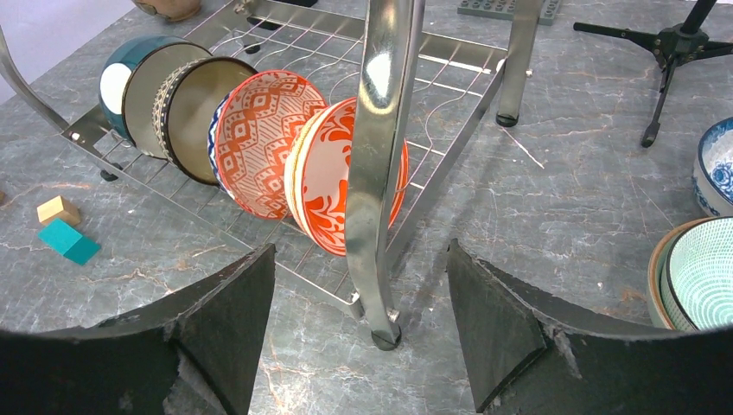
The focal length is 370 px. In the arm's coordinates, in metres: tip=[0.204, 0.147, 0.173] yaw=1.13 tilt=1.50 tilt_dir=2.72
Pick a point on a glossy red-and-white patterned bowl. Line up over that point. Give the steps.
Glossy red-and-white patterned bowl: pixel (276, 99)
Going straight down, the gripper lands at: (394, 354)
Offset right in the image ≈ -0.073 m
Offset up in the image ≈ 0.158 m
Image right, in the arm's axes = (cos(yaw), sin(yaw)) = (cos(1.13), sin(1.13)) = (0.427, 0.904)
Image up, in the arm's axes = (-sin(yaw), cos(yaw)) = (-0.904, 0.427)
Move = offset right × image right + offset up × image up = -0.073 × (0.427, 0.904) + 0.158 × (-0.904, 0.427) = (-0.174, 0.001) m
Goal = tip + move = (0.204, 0.147) + (-0.174, 0.001) = (0.030, 0.148) m
Length of the move = √((-0.174)² + 0.001²) = 0.174 m
Already lined up (within 0.02 m)? 0.174 ≥ 0.02, so no
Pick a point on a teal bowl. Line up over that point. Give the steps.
Teal bowl: pixel (143, 60)
Going straight down, the gripper lands at: (394, 354)
Offset right in the image ≈ -0.183 m
Offset up in the image ≈ 0.198 m
Image right, in the arm's axes = (cos(yaw), sin(yaw)) = (cos(1.13), sin(1.13)) = (0.427, 0.904)
Image up, in the arm's axes = (-sin(yaw), cos(yaw)) = (-0.904, 0.427)
Move = offset right × image right + offset up × image up = -0.183 × (0.427, 0.904) + 0.198 × (-0.904, 0.427) = (-0.257, -0.081) m
Goal = tip + move = (0.204, 0.147) + (-0.257, -0.081) = (-0.053, 0.066) m
Length of the move = √((-0.257)² + (-0.081)²) = 0.269 m
Already lined up (within 0.02 m)? 0.269 ≥ 0.02, so no
